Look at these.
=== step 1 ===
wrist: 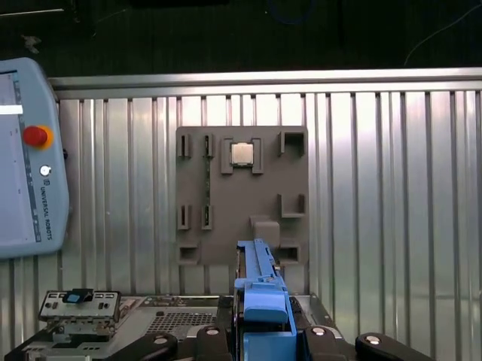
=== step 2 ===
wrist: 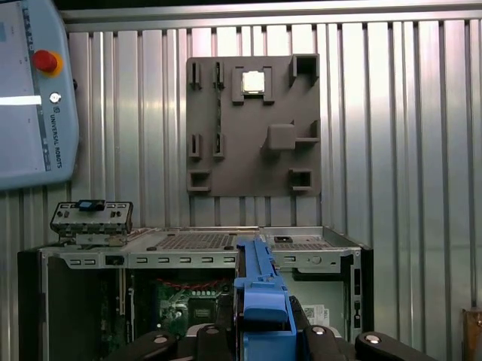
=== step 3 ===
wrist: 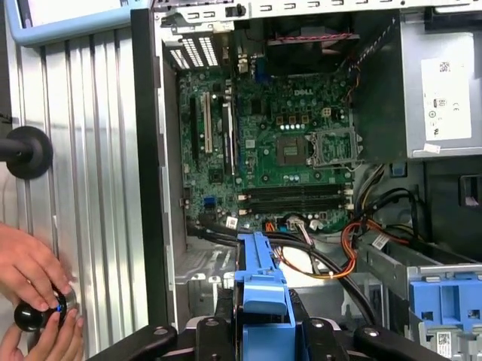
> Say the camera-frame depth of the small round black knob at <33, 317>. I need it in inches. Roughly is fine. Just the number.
16
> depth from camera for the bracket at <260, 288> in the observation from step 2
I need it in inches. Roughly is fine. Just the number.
5
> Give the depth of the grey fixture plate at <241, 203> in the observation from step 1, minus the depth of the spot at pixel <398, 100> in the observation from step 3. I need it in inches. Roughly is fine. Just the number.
7
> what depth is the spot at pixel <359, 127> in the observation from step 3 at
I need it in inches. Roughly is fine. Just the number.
16
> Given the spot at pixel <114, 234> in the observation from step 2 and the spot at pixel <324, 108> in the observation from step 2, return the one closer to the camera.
spot at pixel <114, 234> in the observation from step 2
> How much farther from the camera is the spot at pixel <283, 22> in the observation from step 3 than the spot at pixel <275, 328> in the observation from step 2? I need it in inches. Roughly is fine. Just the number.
6
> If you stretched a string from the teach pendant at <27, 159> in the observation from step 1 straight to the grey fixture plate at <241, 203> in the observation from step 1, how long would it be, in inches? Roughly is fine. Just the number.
13
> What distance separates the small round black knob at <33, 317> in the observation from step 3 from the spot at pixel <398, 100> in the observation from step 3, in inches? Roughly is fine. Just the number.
21
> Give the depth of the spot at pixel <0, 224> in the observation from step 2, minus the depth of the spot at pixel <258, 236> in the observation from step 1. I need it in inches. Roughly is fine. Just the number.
6
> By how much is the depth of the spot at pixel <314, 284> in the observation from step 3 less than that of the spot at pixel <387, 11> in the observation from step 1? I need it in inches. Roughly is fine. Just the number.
33
